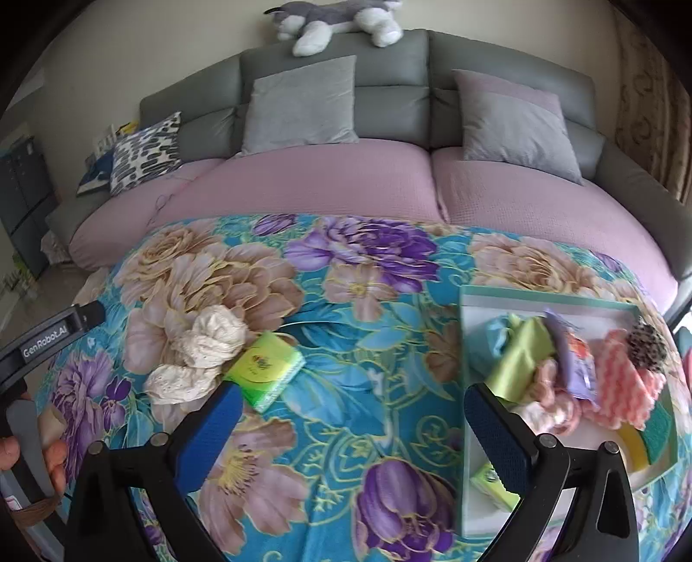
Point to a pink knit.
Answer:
(623, 376)

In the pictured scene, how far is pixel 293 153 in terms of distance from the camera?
65.1 cm

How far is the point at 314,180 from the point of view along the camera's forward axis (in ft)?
1.694

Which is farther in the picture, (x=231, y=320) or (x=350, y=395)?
(x=231, y=320)

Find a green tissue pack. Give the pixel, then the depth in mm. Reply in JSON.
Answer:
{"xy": [266, 369], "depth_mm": 217}

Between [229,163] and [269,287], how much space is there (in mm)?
652

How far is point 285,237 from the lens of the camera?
38.0 cm

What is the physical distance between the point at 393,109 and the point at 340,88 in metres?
0.197

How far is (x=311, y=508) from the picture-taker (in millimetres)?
159

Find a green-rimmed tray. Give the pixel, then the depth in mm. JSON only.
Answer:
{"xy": [467, 293], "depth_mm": 260}

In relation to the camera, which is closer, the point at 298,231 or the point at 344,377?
the point at 344,377

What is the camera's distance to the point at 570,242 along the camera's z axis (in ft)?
1.210

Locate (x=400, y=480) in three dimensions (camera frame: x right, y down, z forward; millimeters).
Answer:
(38, 136, 172)

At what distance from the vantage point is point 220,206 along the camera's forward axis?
0.498m

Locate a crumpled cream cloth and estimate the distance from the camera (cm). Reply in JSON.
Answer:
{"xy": [198, 354], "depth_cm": 21.2}

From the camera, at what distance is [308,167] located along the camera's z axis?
57.1 cm

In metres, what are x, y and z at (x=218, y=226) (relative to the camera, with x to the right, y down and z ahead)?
(-0.241, -0.144, 0.429)

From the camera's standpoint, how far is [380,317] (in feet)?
0.898

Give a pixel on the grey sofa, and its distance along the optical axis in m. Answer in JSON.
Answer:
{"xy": [389, 98], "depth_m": 0.710}

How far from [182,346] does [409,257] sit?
0.280m

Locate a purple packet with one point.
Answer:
(578, 363)

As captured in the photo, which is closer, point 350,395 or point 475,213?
point 350,395

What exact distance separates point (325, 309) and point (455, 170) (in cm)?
53.8
